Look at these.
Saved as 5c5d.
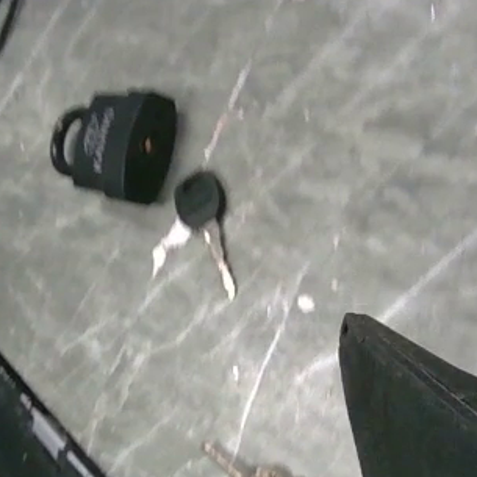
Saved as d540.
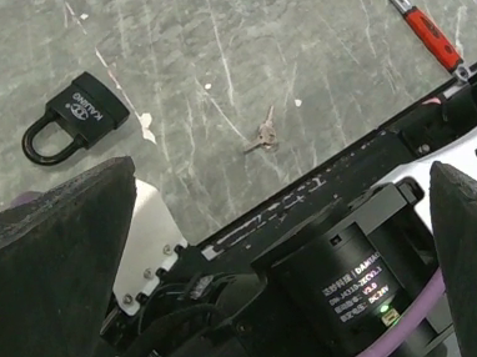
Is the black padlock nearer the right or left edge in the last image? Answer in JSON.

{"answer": "left"}

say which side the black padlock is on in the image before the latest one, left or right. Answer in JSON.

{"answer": "left"}

